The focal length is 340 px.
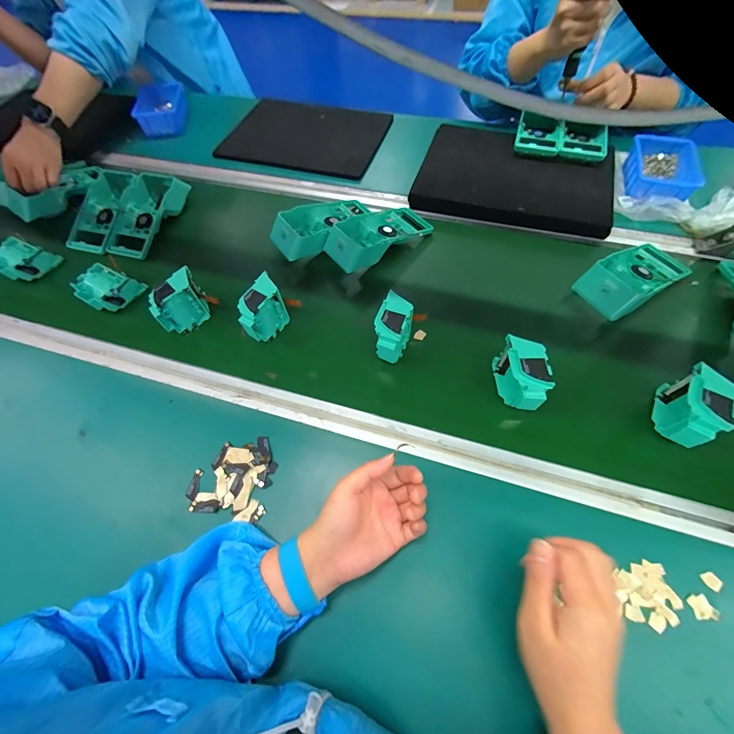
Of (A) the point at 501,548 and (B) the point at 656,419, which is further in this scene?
(B) the point at 656,419

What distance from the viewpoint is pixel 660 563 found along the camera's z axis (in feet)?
1.155

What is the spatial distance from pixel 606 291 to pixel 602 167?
311 mm

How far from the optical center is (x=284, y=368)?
1.600ft

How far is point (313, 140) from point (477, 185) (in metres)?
0.414

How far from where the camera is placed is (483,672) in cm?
32.2

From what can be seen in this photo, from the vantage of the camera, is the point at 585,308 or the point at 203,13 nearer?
the point at 585,308

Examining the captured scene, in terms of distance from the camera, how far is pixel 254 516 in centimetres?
39.5

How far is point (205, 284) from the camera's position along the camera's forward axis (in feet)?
1.817

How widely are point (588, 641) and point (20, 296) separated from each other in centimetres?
93.8

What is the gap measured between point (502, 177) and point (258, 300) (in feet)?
1.643

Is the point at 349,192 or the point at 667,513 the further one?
the point at 349,192

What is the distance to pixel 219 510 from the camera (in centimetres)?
39.8

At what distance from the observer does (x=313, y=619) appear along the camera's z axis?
349 mm

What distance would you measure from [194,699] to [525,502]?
0.346m

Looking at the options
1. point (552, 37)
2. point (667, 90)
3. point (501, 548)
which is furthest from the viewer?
point (667, 90)

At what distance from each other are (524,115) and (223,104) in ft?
2.393

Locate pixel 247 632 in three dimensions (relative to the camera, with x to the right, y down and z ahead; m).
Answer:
(-0.104, 0.229, 0.292)

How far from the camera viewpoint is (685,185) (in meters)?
0.571

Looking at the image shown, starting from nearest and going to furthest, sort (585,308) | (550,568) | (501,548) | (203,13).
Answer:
(550,568)
(501,548)
(585,308)
(203,13)

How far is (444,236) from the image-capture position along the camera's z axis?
1.987ft

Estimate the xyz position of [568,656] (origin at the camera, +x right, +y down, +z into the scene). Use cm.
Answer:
(14.5, 20.9, 24.3)

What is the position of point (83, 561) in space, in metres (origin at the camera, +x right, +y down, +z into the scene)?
(-0.327, 0.224, 0.388)
